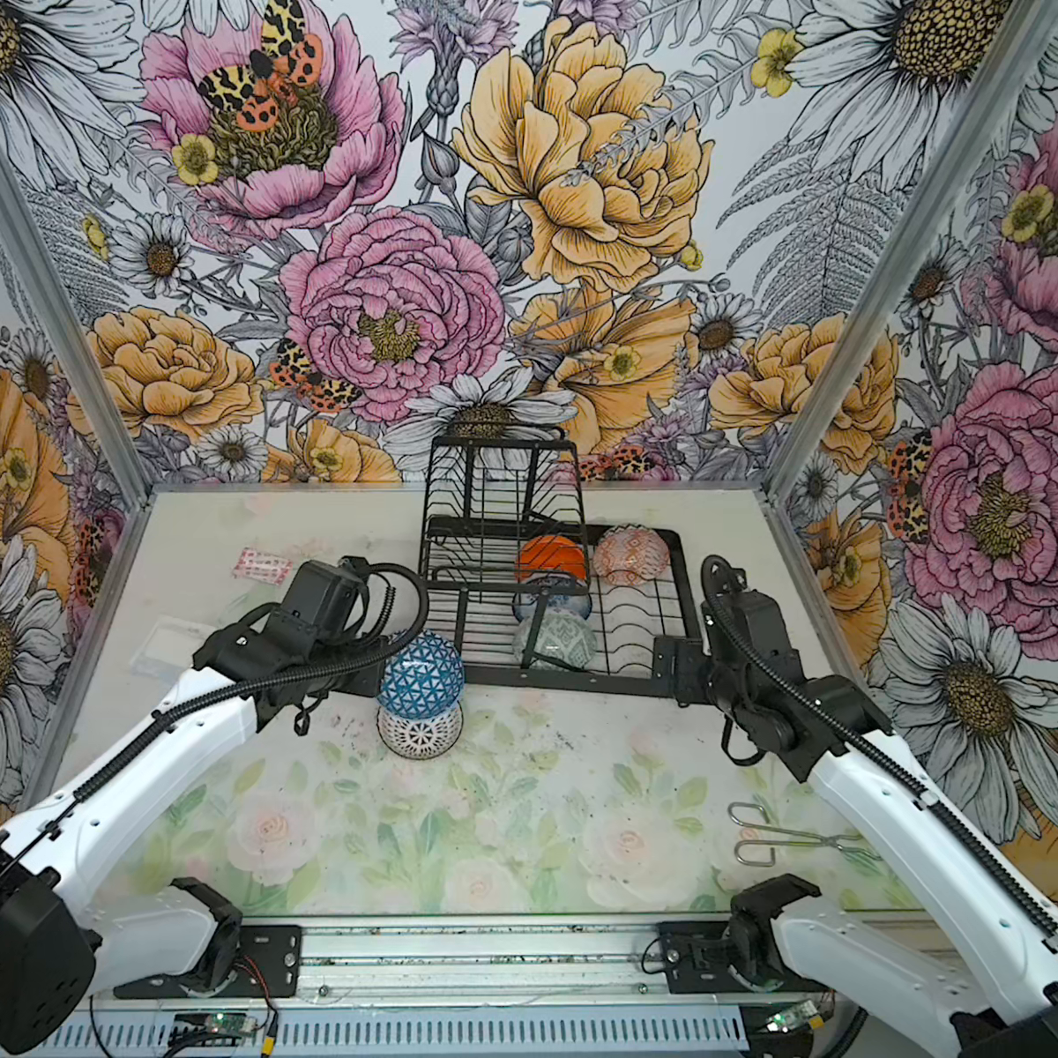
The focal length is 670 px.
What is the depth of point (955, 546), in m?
0.863
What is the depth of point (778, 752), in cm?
54.6
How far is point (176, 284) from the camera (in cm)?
97.6
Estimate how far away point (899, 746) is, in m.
0.510
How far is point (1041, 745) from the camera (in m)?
0.744
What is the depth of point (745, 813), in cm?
86.3
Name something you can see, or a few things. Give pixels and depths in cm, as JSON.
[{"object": "red patterned bowl", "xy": [629, 552], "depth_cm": 109.8}, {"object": "metal tongs", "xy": [731, 806], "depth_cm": 86.8}]
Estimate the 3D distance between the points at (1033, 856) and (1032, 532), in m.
0.364
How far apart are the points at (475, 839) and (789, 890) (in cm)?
34.9
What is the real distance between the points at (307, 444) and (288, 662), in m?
0.715
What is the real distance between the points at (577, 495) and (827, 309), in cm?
51.3
